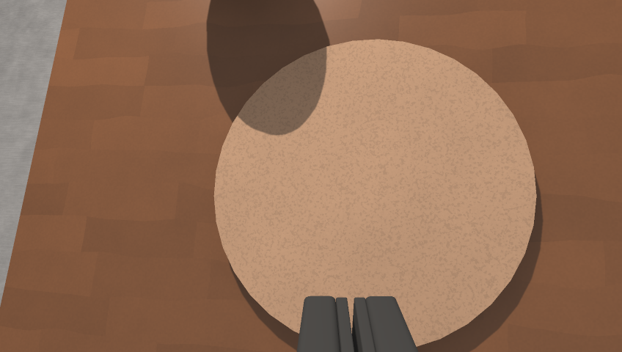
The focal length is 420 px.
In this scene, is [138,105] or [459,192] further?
[138,105]

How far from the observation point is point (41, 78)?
1300 millimetres

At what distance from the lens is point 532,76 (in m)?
0.136

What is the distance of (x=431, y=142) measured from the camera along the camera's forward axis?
0.132m

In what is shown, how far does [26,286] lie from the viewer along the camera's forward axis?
0.148 meters

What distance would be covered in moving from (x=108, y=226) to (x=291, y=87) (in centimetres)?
8.0

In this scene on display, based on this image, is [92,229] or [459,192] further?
[92,229]

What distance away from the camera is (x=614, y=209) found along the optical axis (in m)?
0.123

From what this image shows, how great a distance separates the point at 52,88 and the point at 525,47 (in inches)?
6.86

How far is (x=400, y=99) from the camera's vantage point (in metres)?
0.137

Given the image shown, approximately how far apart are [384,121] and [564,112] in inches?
2.19

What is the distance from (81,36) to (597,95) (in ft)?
0.614

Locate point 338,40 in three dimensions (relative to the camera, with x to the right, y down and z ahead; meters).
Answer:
(0.010, -0.048, 0.150)

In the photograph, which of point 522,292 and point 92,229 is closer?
point 522,292

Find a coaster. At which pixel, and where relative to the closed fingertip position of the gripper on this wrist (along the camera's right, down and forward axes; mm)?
[377, 186], offset (12, -33, 35)

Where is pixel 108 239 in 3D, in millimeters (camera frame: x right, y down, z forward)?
(-70, 22, 147)

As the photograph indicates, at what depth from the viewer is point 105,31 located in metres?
0.168

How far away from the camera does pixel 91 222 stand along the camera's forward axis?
15.0cm
